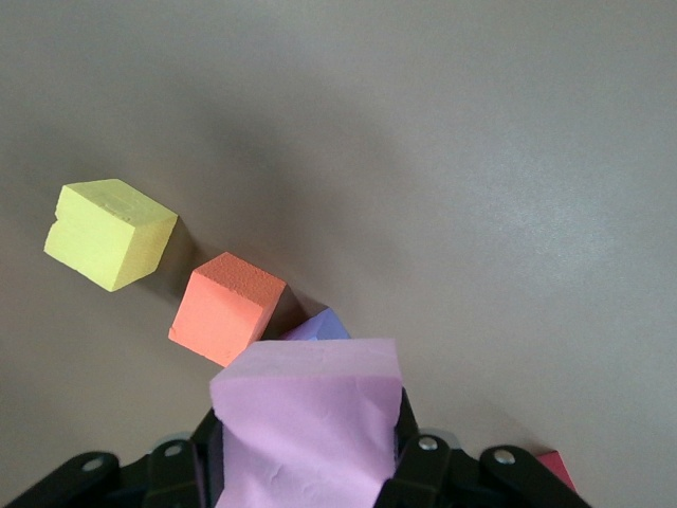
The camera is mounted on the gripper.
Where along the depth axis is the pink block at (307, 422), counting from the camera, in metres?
Approx. 0.129 m
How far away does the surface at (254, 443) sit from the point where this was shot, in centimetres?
Approx. 13.1 cm
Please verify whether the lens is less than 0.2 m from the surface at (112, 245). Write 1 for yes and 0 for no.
0
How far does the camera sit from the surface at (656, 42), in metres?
Approx. 0.266 m
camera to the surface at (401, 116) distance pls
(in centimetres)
Approx. 30.1 cm
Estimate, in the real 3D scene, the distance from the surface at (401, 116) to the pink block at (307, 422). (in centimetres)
Approx. 23.8 cm
